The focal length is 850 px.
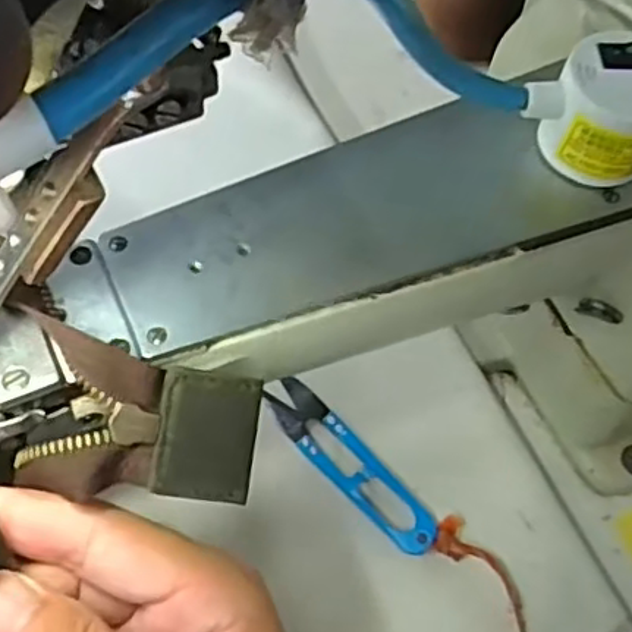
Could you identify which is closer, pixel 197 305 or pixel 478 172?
pixel 197 305

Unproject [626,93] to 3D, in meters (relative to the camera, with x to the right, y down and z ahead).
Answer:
(0.090, -0.064, 0.253)

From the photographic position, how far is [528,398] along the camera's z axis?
0.41m

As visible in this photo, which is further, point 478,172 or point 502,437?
point 502,437

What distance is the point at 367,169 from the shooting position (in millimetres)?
271

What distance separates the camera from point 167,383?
0.738ft

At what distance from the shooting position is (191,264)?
248 millimetres

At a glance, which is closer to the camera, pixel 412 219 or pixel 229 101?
pixel 412 219

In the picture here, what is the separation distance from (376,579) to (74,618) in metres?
0.15

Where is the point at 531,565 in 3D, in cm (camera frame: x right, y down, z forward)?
(8.7, 10.1, 34.4)

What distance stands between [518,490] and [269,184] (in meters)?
0.18

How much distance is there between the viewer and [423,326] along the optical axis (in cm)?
27.1

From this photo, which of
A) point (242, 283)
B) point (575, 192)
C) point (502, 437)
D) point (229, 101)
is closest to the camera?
point (242, 283)

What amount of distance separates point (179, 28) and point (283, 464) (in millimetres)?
245

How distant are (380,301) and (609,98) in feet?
0.29

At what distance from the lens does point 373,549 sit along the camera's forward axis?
0.34m

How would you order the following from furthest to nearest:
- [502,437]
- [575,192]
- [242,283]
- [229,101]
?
[229,101]
[502,437]
[575,192]
[242,283]

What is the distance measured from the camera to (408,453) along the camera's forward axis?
36.3 cm

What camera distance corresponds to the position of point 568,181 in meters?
0.27

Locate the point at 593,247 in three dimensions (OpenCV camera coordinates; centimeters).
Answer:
(8.8, -2.2, 27.6)

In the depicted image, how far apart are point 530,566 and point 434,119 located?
18.3 centimetres

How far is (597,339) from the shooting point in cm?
34.4

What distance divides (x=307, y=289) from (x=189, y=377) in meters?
0.04
